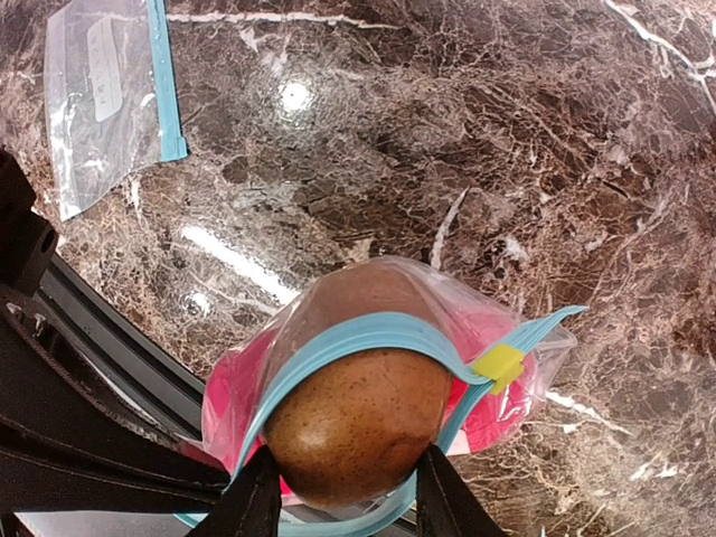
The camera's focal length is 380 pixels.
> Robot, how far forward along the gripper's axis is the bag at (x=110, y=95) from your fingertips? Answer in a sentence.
Only counting the approach direction, the bag at (x=110, y=95) is forward of the fingertip plane by 0.187m.
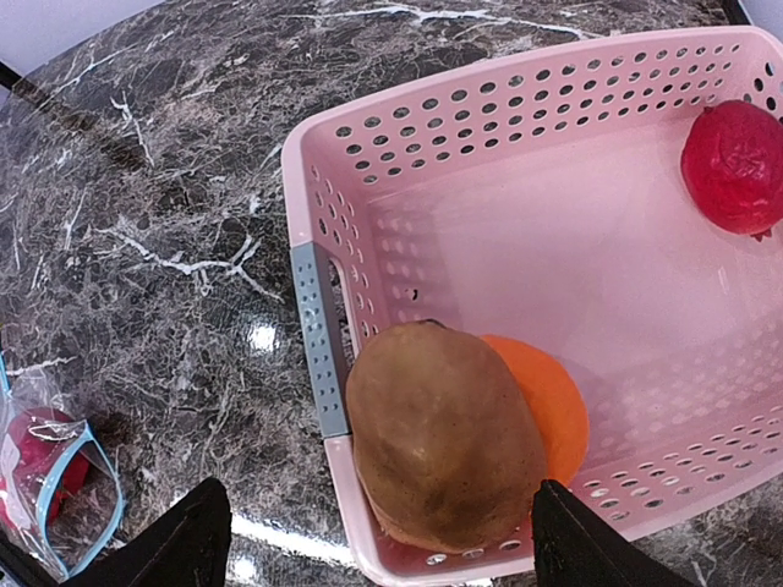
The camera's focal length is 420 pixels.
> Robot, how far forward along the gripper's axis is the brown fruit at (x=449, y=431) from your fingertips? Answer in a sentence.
Only counting the approach direction, the brown fruit at (x=449, y=431) is forward of the fingertip plane by 0.023m.
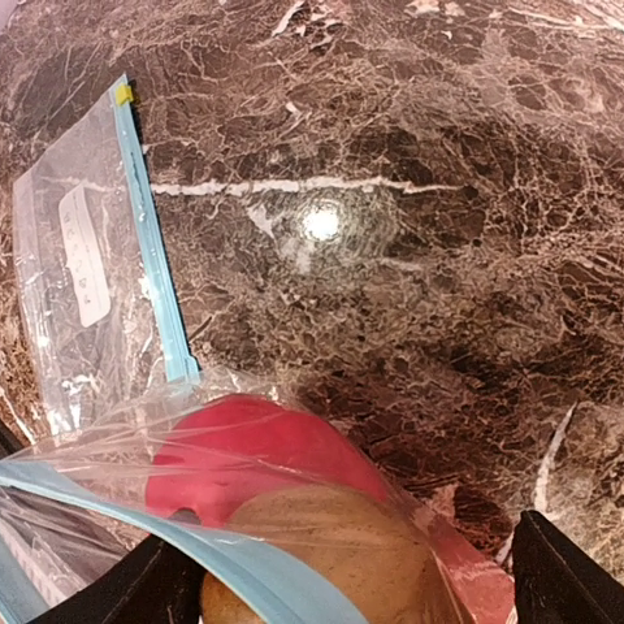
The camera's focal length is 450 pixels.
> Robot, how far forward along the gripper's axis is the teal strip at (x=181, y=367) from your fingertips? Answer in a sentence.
Only counting the approach direction, the teal strip at (x=181, y=367) is forward of the fingertip plane by 0.106m.
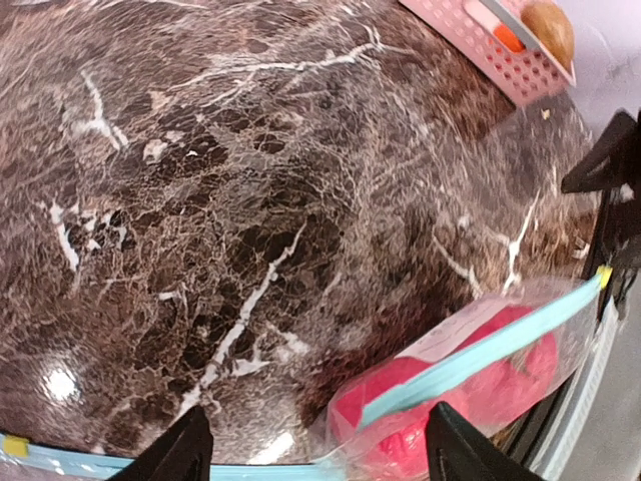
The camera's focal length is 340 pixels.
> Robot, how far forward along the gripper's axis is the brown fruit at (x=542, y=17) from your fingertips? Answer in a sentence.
Only counting the approach direction, the brown fruit at (x=542, y=17) is forward of the fingertip plane by 0.244m.
